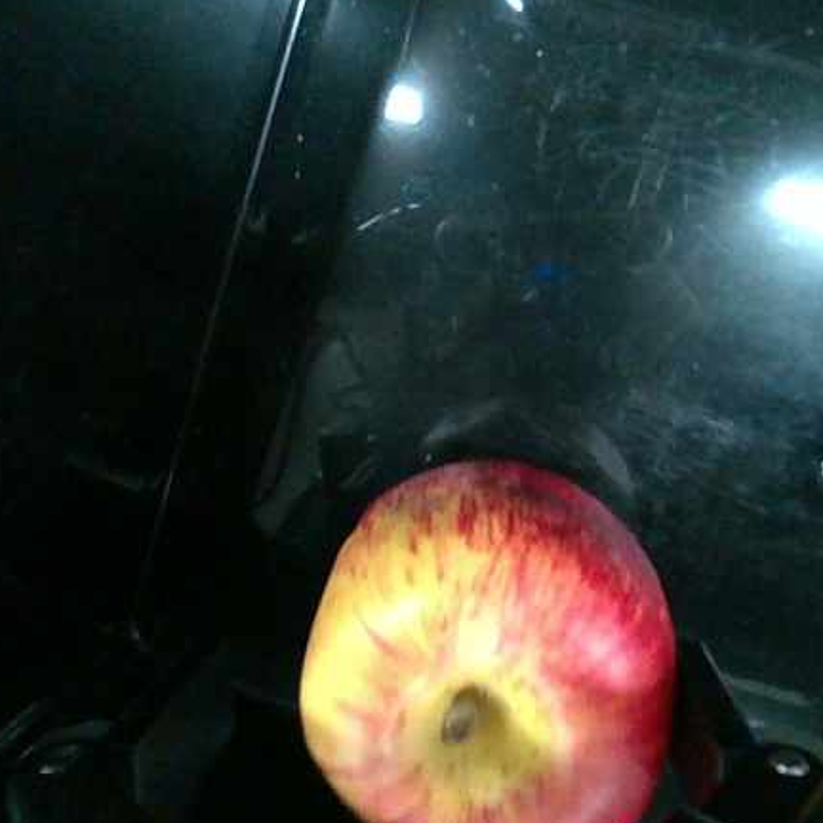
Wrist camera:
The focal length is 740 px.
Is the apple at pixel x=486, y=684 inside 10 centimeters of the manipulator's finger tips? Yes
